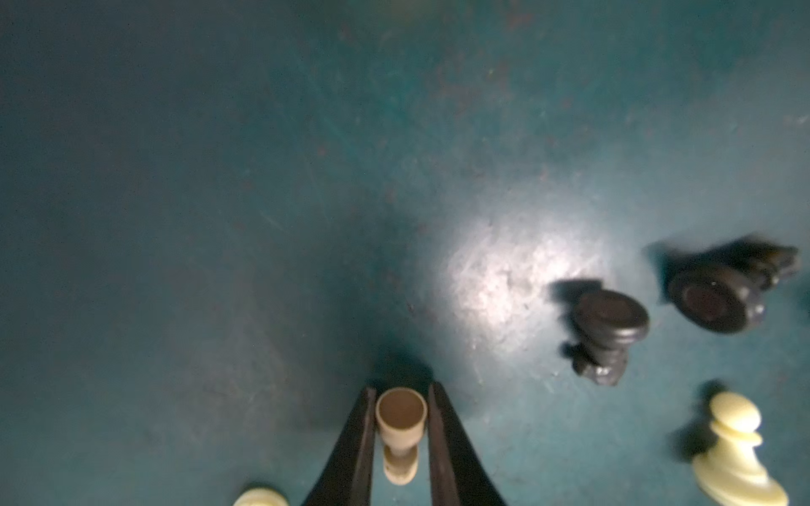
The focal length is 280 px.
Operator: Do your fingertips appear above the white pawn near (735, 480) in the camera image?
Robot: Yes.
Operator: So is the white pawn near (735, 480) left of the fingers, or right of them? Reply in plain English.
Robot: To line up with the white pawn near (735, 480), the gripper must shift right.
